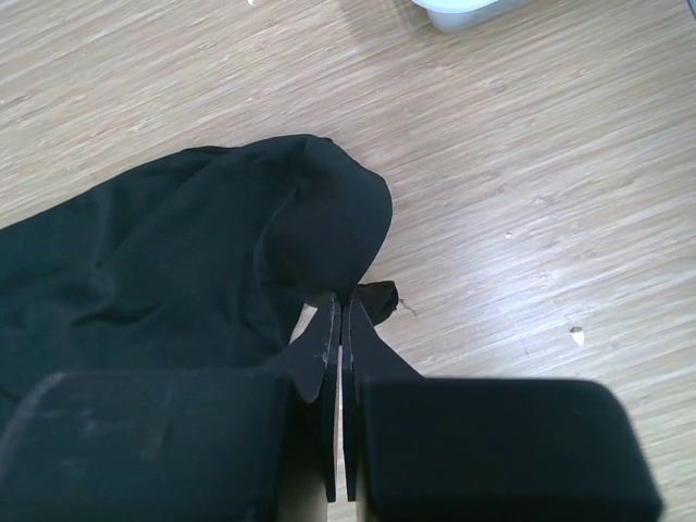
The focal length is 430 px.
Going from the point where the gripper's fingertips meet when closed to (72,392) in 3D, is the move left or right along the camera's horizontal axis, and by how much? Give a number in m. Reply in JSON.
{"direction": "left", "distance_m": 0.020}

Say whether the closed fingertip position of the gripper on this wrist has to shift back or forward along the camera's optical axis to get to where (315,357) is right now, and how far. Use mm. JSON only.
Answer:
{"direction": "back", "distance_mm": 57}

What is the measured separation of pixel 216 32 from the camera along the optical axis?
351 mm

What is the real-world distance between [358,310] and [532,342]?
235 millimetres

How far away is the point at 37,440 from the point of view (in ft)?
0.103

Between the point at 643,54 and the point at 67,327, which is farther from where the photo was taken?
the point at 67,327

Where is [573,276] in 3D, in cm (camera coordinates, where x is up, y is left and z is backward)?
(-1.2, -16.6, -31.4)

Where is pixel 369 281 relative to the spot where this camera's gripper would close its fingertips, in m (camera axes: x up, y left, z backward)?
(0.002, -0.018, -0.183)

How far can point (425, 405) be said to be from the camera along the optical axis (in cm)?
3.3

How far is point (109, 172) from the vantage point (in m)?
0.361

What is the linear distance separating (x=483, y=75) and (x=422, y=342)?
210 millimetres

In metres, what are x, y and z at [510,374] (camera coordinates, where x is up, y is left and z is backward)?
(-0.086, -0.121, -0.319)

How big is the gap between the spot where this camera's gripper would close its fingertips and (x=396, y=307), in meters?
0.184

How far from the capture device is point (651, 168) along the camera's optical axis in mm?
309

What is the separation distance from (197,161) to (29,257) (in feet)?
0.556

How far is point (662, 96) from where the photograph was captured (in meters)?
0.309

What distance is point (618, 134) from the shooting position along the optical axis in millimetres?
312

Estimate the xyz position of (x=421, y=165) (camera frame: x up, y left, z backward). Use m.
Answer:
(0.073, -0.055, -0.329)

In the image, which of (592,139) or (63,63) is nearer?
(592,139)

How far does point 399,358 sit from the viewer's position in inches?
3.60

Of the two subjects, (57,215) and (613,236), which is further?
(57,215)

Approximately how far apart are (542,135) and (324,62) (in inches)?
7.03

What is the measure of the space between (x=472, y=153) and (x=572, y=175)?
7.5cm

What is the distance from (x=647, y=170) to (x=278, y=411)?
36.1 centimetres

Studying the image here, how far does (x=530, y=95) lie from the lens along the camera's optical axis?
32.0 centimetres
